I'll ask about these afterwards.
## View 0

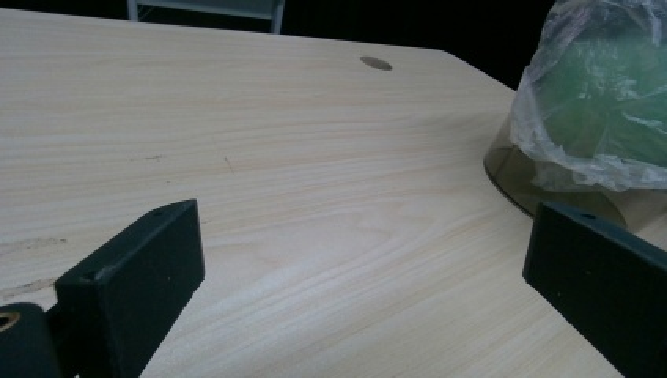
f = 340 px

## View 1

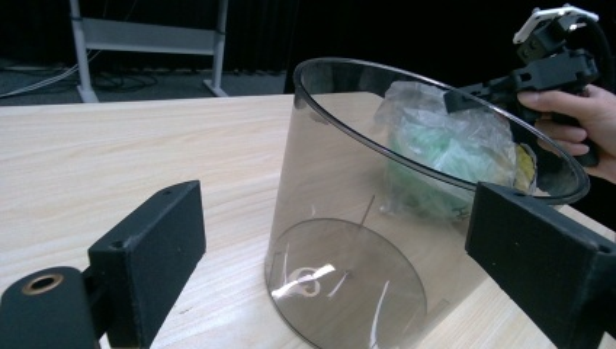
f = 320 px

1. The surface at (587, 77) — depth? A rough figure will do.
30cm
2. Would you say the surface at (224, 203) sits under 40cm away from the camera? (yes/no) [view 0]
Yes
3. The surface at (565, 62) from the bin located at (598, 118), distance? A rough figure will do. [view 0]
5cm
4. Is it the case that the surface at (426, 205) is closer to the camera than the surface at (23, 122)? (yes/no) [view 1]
Yes
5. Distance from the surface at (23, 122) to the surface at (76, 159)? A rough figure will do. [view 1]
9cm
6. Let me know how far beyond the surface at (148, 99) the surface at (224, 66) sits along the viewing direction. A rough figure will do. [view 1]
63cm
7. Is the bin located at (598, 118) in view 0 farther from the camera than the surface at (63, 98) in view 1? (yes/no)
No
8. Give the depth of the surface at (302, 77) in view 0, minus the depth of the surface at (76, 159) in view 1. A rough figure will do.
8cm
